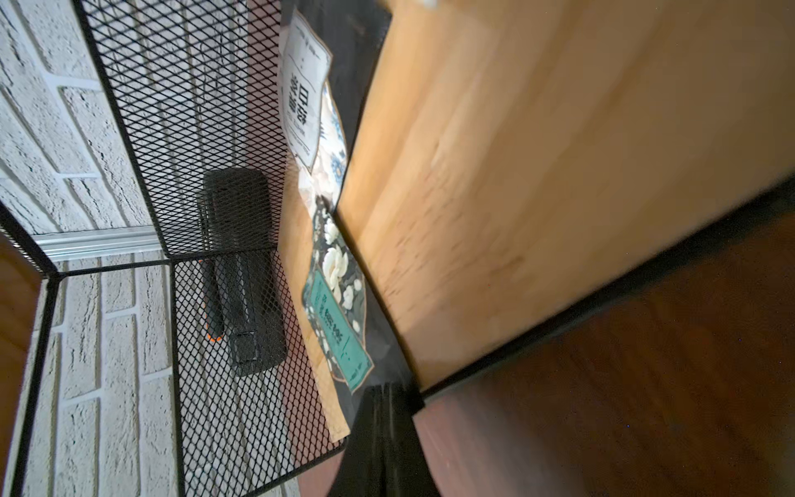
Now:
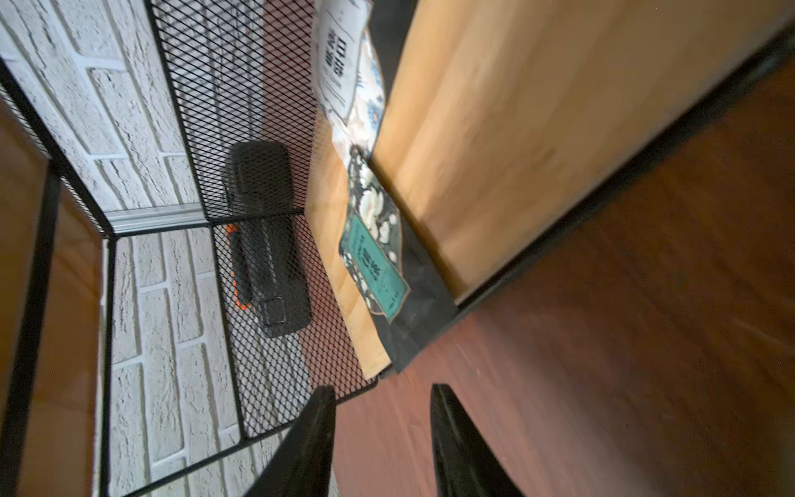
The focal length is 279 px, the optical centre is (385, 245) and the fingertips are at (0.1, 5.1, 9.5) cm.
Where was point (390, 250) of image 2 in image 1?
[353, 318]
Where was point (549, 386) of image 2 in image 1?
out of view
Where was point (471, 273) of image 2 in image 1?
[435, 366]
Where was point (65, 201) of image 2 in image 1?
out of view
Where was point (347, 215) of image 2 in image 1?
[310, 269]
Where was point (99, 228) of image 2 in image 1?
[38, 268]
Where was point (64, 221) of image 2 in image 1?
out of view
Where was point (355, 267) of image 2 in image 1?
[318, 323]
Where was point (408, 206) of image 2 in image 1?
[370, 274]
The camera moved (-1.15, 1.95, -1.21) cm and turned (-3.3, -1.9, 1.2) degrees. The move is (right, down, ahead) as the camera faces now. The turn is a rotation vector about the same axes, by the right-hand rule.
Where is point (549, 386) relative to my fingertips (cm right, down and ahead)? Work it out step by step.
Same point in image 1: out of view, so can't triangulate
Estimated depth: about 9.1 cm
Right of the camera: about 5.4 cm
Down from the camera: about 4.3 cm
From the fingertips = (right, down, depth) - fingertips = (5.4, 4.3, 9.1) - (0.1, 5.1, 9.5) = (5.3, -0.8, -0.4) cm
If I closed now, would that point be between the fingertips? no
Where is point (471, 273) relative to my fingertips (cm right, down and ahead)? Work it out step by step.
Same point in image 1: (435, 366)
Lens distortion: small
Corrected for the turn = (435, 366) rotated by (3.3, 1.9, -1.2) degrees = (446, 347)
Parallax in y = 347 - 273 = 74 px
Pixels from centre = 347 - 245 = 102 px
Depth = (focal length * move down - pixels from centre * move ahead) / parallax = (279 * 1.95 - 102 * (-1.21)) / 74 = (544.05 - (-123.42)) / 74 = 667.47 / 74 = 9.0 cm
Right of the camera = (x - centre x) * depth / focal length = (471 - 385) * 9.0 / 279 = 2.8 cm
Down from the camera = (y - centre y) * depth / focal length = (273 - 245) * 9.0 / 279 = 0.9 cm
From the fingertips = (right, down, depth) - fingertips = (2.8, 0.9, 9.0) - (0.1, 5.1, 9.5) = (2.7, -4.2, -0.5) cm
If I closed now, would that point be between the fingertips? no
